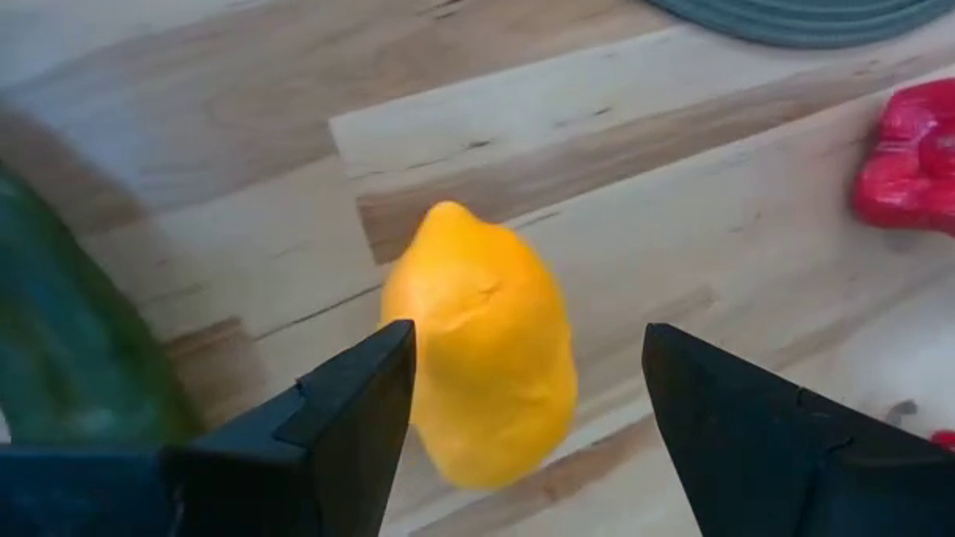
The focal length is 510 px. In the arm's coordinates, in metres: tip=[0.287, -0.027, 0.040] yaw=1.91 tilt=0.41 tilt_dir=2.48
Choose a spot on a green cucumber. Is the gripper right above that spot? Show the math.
Green cucumber: pixel (49, 362)
Spot straight below the gripper: (517, 331)
Offset right in the picture ≈ -0.099 m
Offset up in the picture ≈ -0.002 m
Picture right, in the arm's axes = (cos(yaw), sin(yaw)) = (cos(1.91), sin(1.91)) = (-0.333, 0.943)
Picture up, in the arm's axes = (-sin(yaw), cos(yaw)) = (-0.943, -0.333)
Move = offset right × picture right + offset up × picture up = -0.099 × (-0.333, 0.943) + (-0.002) × (-0.943, -0.333) = (0.035, -0.093) m
Goal = tip + move = (0.287, -0.027) + (0.035, -0.093) = (0.322, -0.120) m
Distance to move = √(0.035² + (-0.093)²) = 0.099 m
Lined up (within 0.02 m)? 0.099 ≥ 0.02, so no
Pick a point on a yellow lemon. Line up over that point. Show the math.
Yellow lemon: pixel (478, 348)
Spot straight below the gripper: (517, 331)
Offset right in the picture ≈ -0.010 m
Offset up in the picture ≈ -0.003 m
Picture right, in the arm's axes = (cos(yaw), sin(yaw)) = (cos(1.91), sin(1.91)) = (-0.333, 0.943)
Picture up, in the arm's axes = (-sin(yaw), cos(yaw)) = (-0.943, -0.333)
Move = offset right × picture right + offset up × picture up = -0.010 × (-0.333, 0.943) + (-0.003) × (-0.943, -0.333) = (0.006, -0.008) m
Goal = tip + move = (0.287, -0.027) + (0.006, -0.008) = (0.293, -0.035) m
Distance to move = √(0.006² + (-0.008)²) = 0.010 m
Lined up already (within 0.02 m)? 0.010 < 0.02, so yes
